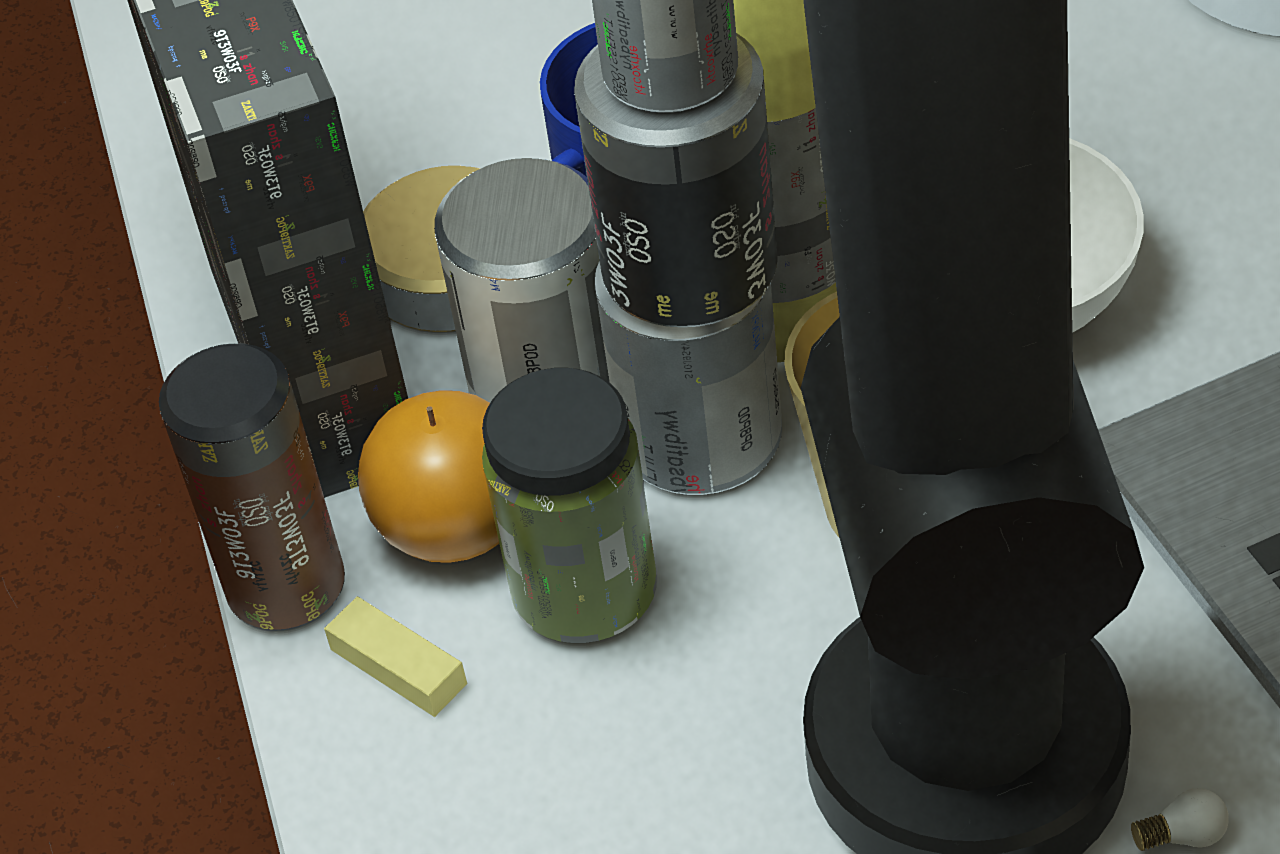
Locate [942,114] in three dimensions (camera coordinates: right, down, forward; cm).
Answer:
(8.6, -8.9, 74.2)

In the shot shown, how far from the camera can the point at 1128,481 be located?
3.705 feet

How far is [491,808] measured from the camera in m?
1.065

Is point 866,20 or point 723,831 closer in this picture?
point 866,20

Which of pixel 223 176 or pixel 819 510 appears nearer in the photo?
pixel 223 176

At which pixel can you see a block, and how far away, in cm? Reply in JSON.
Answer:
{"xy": [396, 656], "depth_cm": 109.9}

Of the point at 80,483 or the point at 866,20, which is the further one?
the point at 80,483

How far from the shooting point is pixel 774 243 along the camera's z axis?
1079 millimetres

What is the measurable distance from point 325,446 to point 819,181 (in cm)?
24.6

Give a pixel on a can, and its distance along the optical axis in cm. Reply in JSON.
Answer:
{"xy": [253, 484], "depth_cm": 105.7}

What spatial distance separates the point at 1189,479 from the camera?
1127mm

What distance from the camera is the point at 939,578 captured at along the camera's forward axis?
2.879 feet

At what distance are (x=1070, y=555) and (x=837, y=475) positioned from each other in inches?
3.40

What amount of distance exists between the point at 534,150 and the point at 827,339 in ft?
1.370

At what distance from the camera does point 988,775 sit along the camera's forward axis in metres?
1.003

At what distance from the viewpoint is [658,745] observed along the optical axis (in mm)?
1077

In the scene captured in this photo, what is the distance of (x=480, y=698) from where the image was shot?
1101 millimetres

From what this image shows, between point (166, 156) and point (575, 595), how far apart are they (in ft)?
1.300

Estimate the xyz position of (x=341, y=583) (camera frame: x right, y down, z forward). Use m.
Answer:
(-0.130, 0.068, 1.139)
